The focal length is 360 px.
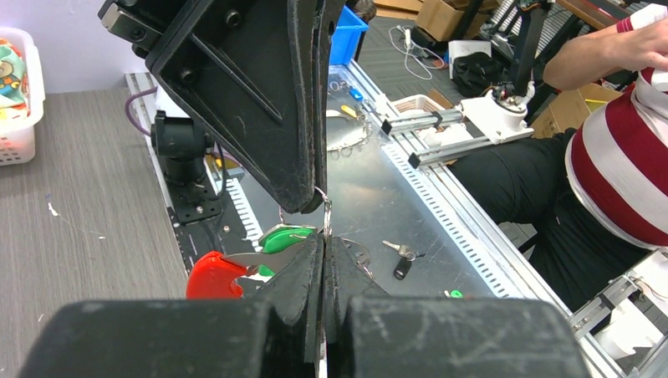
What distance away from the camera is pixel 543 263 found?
0.874m

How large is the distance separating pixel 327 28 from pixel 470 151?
792mm

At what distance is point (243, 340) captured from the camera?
0.033m

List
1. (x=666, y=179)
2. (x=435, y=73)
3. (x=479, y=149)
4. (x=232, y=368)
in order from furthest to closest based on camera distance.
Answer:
(x=435, y=73) > (x=479, y=149) > (x=666, y=179) > (x=232, y=368)

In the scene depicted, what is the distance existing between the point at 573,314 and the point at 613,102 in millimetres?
458

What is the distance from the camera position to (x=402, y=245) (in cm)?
65.3

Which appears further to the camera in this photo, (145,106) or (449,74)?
(449,74)

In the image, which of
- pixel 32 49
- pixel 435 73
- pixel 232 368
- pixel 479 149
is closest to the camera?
pixel 232 368

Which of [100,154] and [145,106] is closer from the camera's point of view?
[100,154]

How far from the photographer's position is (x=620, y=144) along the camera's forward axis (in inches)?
27.95

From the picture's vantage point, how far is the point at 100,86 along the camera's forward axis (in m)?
0.746

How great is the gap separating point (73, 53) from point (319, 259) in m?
0.805

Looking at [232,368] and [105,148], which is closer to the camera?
[232,368]

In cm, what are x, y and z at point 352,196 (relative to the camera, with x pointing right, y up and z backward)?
(3.5, -1.5, -69.7)

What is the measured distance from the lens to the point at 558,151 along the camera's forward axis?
2.950ft

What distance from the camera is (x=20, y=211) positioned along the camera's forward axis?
51.3 cm

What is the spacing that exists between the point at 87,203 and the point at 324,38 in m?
0.554

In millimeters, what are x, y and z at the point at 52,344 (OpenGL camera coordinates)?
(-25, -14, -32)

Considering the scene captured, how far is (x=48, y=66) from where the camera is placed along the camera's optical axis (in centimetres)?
67.2

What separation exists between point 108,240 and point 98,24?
0.422 metres

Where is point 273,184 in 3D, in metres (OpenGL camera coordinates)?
(-0.024, 0.002, -0.143)

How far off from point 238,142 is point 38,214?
21.47 inches

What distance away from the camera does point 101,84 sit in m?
0.745
